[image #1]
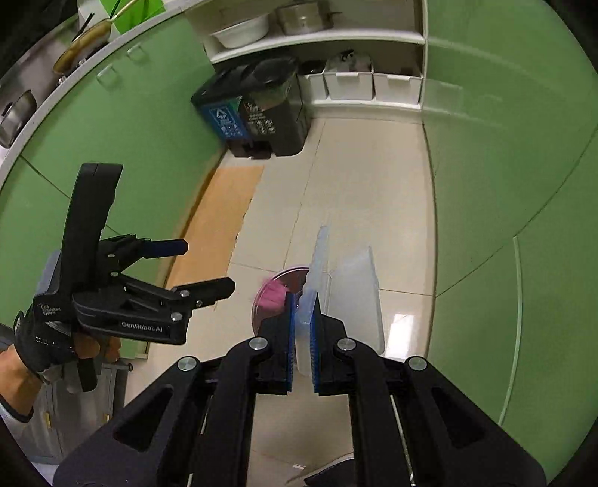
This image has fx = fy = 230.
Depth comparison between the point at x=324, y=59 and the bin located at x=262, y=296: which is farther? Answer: The point at x=324, y=59.
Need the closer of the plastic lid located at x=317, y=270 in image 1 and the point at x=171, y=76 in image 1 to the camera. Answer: The plastic lid located at x=317, y=270 in image 1.
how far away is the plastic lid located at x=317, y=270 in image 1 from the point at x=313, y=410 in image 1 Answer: Approx. 58.4 cm.
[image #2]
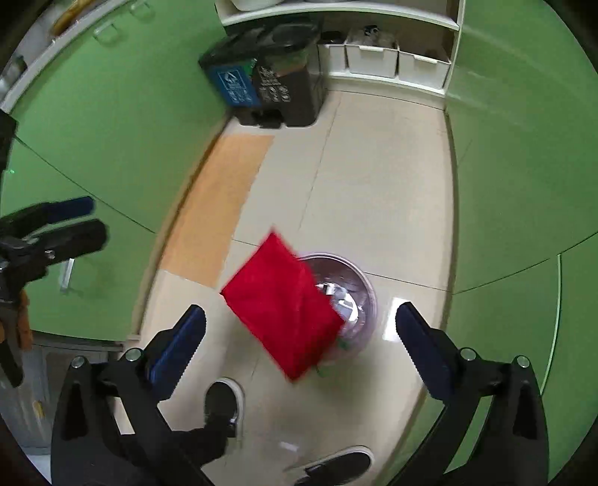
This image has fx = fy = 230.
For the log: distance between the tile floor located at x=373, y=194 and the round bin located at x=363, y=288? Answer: Approx. 34.9 cm.
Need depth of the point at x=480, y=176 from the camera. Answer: Approx. 40.7 cm.
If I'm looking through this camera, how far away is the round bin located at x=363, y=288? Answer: Approx. 43.1 cm.
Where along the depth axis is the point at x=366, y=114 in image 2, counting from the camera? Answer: Approx. 78.7 cm.
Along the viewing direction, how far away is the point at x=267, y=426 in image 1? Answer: Approx. 51.6 cm.
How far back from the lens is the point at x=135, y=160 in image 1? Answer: Approx. 58.3 cm.
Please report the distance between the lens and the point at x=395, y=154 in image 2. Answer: Approx. 70.0 cm.
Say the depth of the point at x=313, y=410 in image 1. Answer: Approx. 51.2 cm.
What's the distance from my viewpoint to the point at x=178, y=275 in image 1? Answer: Approx. 81.4 cm.
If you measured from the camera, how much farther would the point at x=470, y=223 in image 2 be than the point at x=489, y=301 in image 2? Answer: Approx. 15.1 cm.
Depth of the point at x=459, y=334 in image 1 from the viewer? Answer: Approx. 31.7 cm.
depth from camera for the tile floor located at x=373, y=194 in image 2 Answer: Approx. 66.8 cm.
